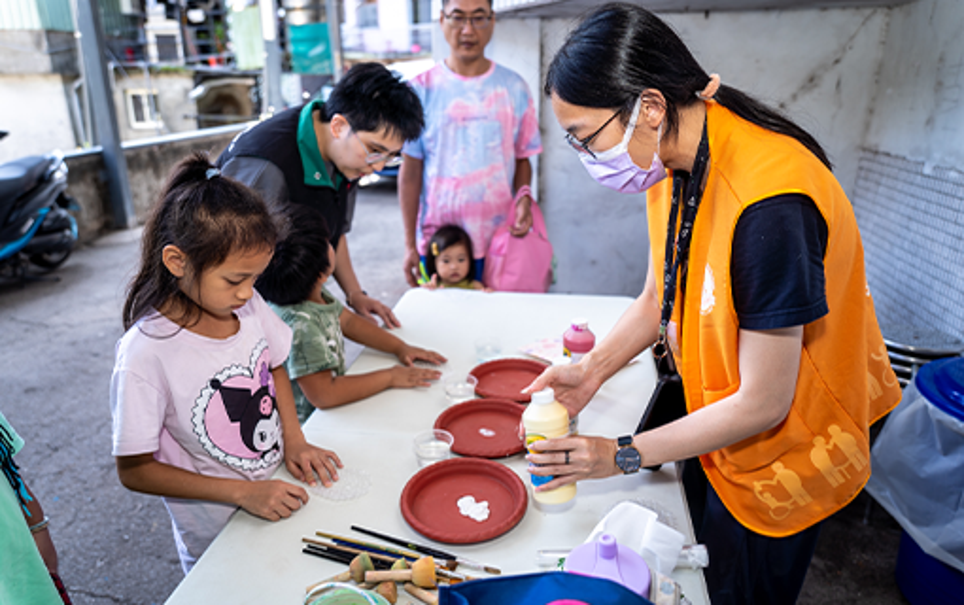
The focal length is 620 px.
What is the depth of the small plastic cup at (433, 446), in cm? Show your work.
Edges: (413, 442), (453, 442)
Real span across the line of sight ≈ 9.6 cm
Span in the image = 453 − 413 = 40 px
Distance = focal length × real span ÷ span in the image = 620 × 9.6 ÷ 40 = 148.8 cm
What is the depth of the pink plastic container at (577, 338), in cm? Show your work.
Edges: (577, 318), (577, 362)
Real span across the line of sight ≈ 12.3 cm
Span in the image = 362 − 318 = 44 px
Distance = focal length × real span ÷ span in the image = 620 × 12.3 ÷ 44 = 173.3 cm
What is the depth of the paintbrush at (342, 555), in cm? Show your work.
Edges: (304, 547), (388, 567)
Real span across the line of sight ≈ 16.3 cm
Span in the image = √((388 − 304)² + (567 − 547)²) = 86 px
Distance = focal length × real span ÷ span in the image = 620 × 16.3 ÷ 86 = 117.5 cm
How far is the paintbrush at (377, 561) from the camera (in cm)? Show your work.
Edges: (302, 549), (467, 577)
Real span across the line of sight ≈ 30.9 cm
Span in the image = √((467 − 302)² + (577 − 549)²) = 167 px
Distance = focal length × real span ÷ span in the image = 620 × 30.9 ÷ 167 = 114.7 cm
